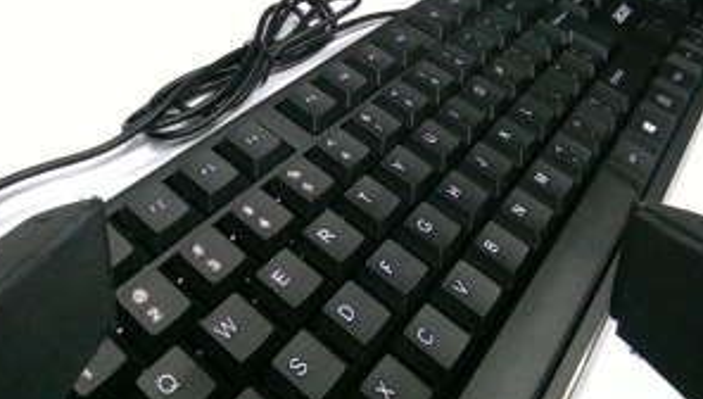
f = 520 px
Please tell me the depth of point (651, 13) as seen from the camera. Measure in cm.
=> It's about 27.8 centimeters away.
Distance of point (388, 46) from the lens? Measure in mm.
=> About 212 millimeters from the camera.
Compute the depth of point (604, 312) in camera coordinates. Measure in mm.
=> That's 158 millimeters.
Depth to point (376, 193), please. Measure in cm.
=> Close to 16.1 centimeters.
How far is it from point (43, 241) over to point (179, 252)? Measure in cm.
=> About 6.6 centimeters.
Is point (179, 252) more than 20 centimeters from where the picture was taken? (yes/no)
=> No.
